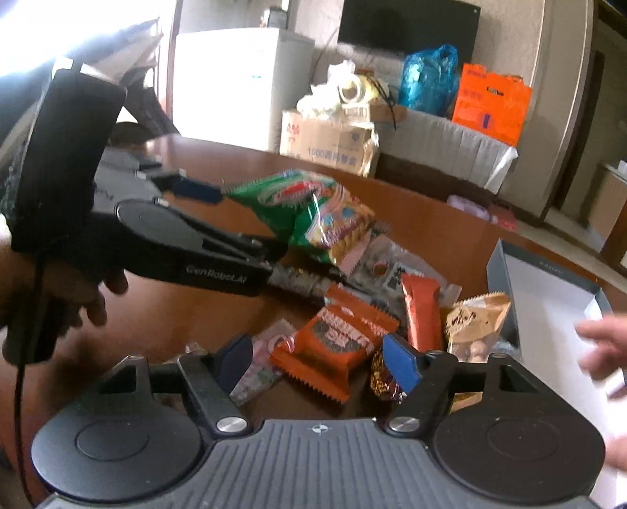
depth of the grey open-top cardboard box at (506, 274):
236 mm
the orange serrated-edge snack packet at (333, 345) depth (from camera):
177 mm
depth reading for the brown wooden table at (423, 219):
382 mm
the spot at pixel (466, 150) or the spot at pixel (467, 337) nearer camera:
the spot at pixel (467, 337)
viewer distance to the spot at pixel (349, 94):
1242 mm
depth difference (the spot at pixel (448, 50) farther than the spot at pixel (234, 284)):
1076 mm
